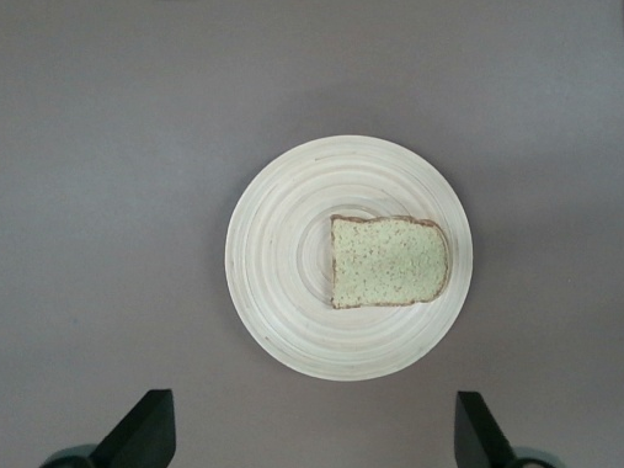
### distance from camera to the spot at 574,341 in m? Just the number.
0.621

### How far would I have to move to get from the spot at 96,319 to the spot at 574,341 in a straight line in m? Just the number.
0.633

### Could you work out the distance between the spot at 224,355 and the spot at 353,174 in m? Just the number.
0.290

